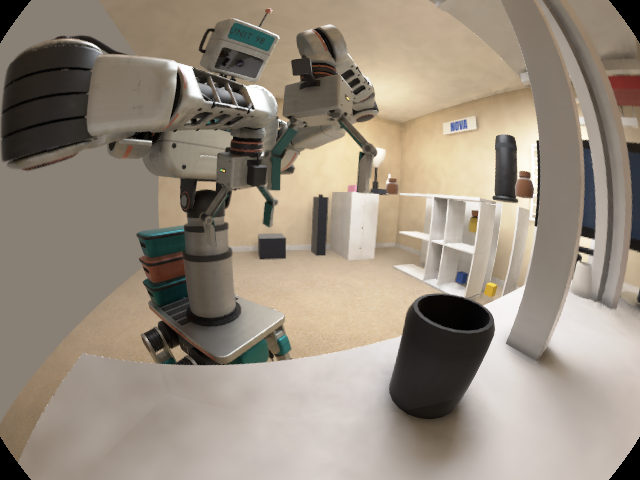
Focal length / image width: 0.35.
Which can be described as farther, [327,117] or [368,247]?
[368,247]

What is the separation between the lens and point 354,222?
3.390 meters

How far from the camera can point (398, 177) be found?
442.2cm

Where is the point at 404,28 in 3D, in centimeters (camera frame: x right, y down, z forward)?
(80.5, -201.5, 137.5)

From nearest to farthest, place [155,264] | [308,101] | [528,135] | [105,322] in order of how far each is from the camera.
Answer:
[308,101]
[155,264]
[105,322]
[528,135]

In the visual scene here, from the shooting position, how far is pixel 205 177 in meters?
0.508

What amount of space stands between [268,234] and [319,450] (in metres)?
3.561

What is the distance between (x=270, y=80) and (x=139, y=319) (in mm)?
3353

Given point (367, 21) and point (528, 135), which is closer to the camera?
point (367, 21)

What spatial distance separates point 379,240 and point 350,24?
151.26 inches

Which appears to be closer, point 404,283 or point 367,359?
point 367,359

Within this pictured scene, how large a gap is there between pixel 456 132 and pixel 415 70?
128.7cm

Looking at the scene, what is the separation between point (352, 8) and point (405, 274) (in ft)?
10.204

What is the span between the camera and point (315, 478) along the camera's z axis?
4.20 inches

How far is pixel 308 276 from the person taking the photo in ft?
8.860

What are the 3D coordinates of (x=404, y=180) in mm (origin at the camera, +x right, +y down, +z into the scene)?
(1733, -1220, 4317)

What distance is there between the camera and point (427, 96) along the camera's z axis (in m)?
2.761

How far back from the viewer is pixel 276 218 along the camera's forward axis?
379.6 cm

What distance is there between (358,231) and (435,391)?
333.4 centimetres

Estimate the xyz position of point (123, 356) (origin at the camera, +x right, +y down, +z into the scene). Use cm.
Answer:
(-123.4, 73.1, 90.3)

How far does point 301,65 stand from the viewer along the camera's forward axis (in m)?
0.222

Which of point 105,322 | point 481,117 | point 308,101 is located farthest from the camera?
point 481,117

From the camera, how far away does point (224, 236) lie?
0.629 meters
